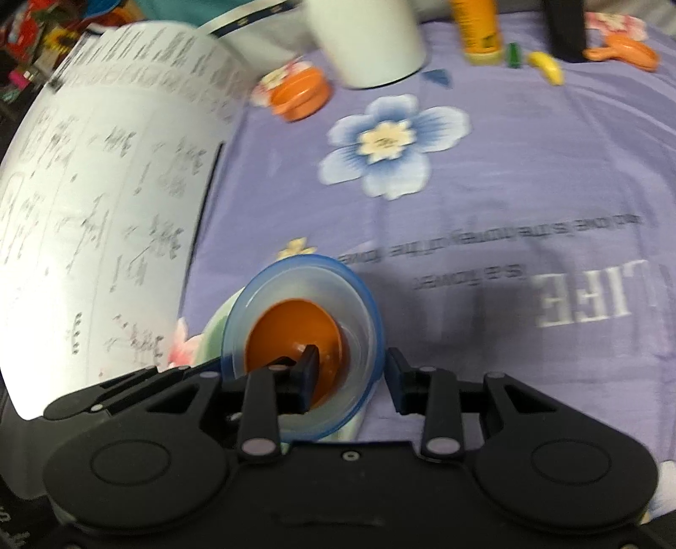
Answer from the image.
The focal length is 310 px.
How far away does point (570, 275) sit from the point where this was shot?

Maybe 20.9 centimeters.

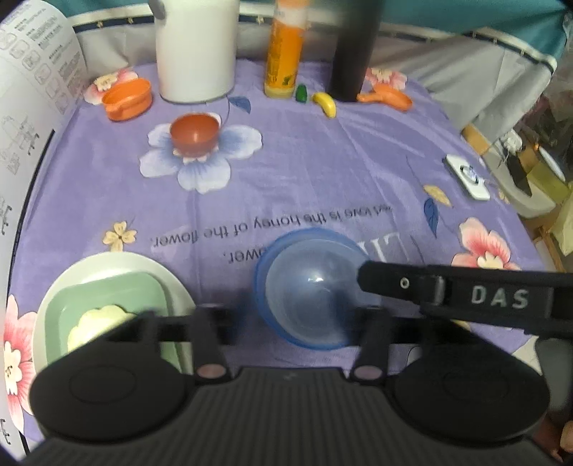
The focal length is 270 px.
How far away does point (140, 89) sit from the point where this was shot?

Maybe 38.8 centimeters.

